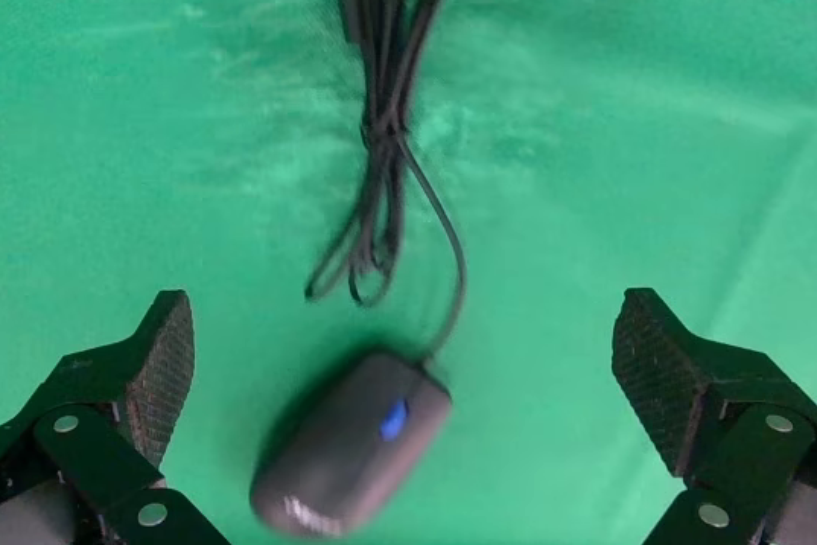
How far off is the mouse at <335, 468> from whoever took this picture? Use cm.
I'd estimate 26.8 centimetres.

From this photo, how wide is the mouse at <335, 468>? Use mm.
51 millimetres, roughly.

